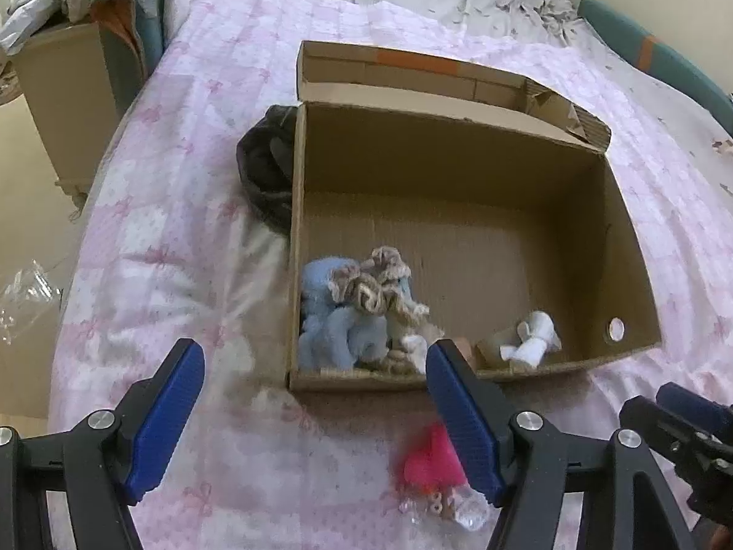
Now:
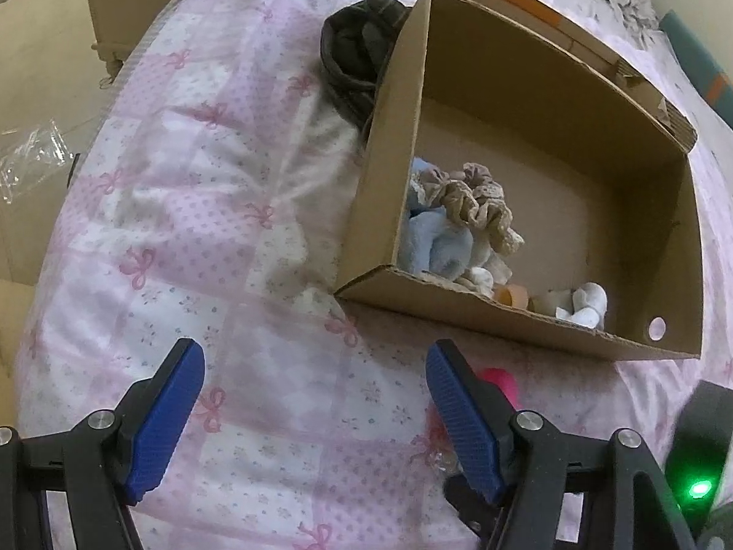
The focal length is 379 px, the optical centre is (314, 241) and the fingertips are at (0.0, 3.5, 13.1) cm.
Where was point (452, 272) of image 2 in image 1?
[374, 352]
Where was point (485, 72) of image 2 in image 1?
[378, 159]
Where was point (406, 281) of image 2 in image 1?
[318, 380]
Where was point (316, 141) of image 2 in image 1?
[250, 259]
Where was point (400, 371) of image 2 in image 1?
[355, 440]
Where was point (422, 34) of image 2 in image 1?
[300, 152]
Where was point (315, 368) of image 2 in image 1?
[278, 453]
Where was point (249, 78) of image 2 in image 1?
[183, 216]
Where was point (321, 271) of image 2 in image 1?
[272, 372]
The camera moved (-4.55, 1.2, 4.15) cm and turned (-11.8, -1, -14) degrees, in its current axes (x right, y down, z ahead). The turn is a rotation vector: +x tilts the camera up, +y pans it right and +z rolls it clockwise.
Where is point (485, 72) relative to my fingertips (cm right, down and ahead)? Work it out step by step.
Same point in image 1: (378, 159)
Lens distortion: too large to triangulate
Depth: about 23.6 cm
Right of the camera: about 12.4 cm
Down from the camera: about -12.3 cm
From the fingertips = (right, down, depth) - fingertips = (12.4, -12.3, 23.6) - (0.0, 3.5, 13.1) = (12.4, -15.8, 10.5) cm
Would closing now pinch that exact spot? no
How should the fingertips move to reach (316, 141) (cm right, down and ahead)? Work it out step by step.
Same point in image 1: (250, 259)
Lens distortion: small
With the camera's turn undone = (250, 259) rotated by (11.8, 1, 14) degrees = (263, 166)
Shift in x = 263 - 316 = -53 px
Pixels from centre = 263 - 314 = -51 px
Depth = (focal length * move right - pixels from centre * move ahead) / shift = (379 * (-4.55) - (-51) * 4.15) / (-53) = (-1724.45 - (-211.65)) / (-53) = -1512.8 / (-53) = 28.5 cm
Right of the camera: about 0.2 cm
Down from the camera: about -7.7 cm
From the fingertips = (right, down, depth) - fingertips = (0.2, -7.7, 28.5) - (0.0, 3.5, 13.1) = (0.2, -11.2, 15.4) cm
Would closing now pinch that exact spot? no
